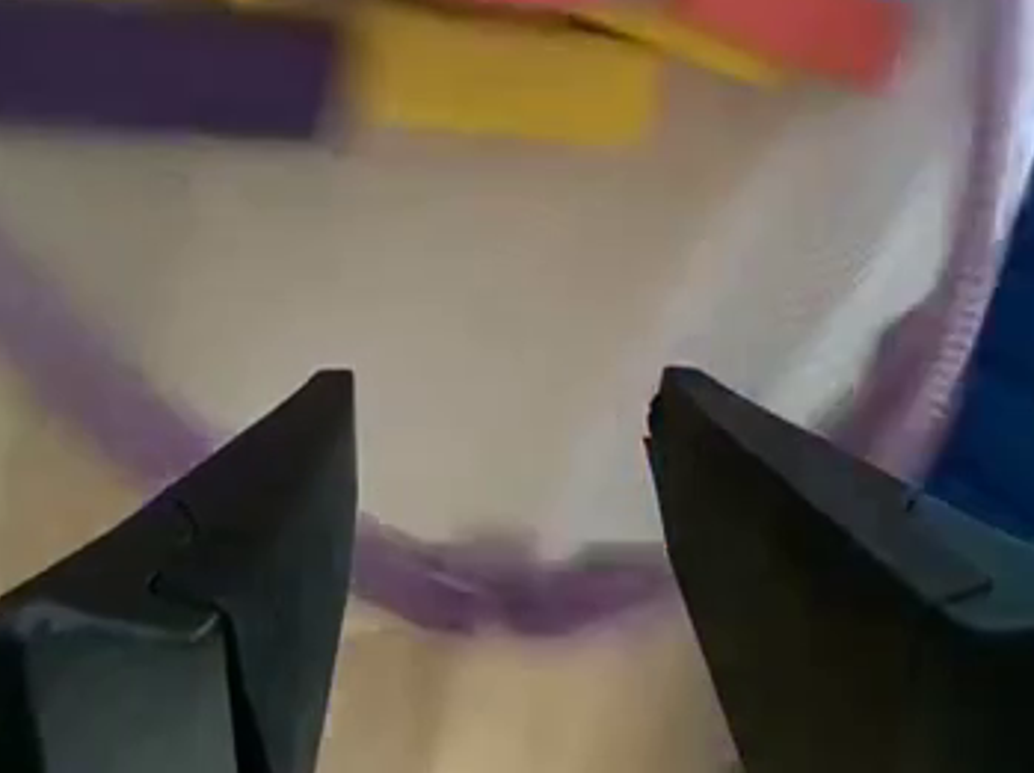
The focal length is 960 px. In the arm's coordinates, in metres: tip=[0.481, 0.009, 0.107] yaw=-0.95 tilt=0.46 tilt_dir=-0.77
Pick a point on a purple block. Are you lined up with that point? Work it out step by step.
Purple block: at (81, 63)
Going straight down, the gripper lands at: (239, 209)
Error right in the image ≈ -0.031 m
Error up in the image ≈ 0.033 m
Image right, in the arm's axes = (cos(yaw), sin(yaw)) = (cos(-0.95), sin(-0.95)) = (0.582, -0.813)
Image up, in the arm's axes = (-sin(yaw), cos(yaw)) = (0.813, 0.582)
Move = error right × image right + error up × image up = -0.031 × (0.582, -0.813) + 0.033 × (0.813, 0.582) = (0.009, 0.044) m
Goal = tip + move = (0.481, 0.009) + (0.009, 0.044) = (0.490, 0.053) m
Distance to move = √(0.009² + 0.044²) = 0.045 m
Lined up (within 0.02 m)? 0.045 ≥ 0.02, so no
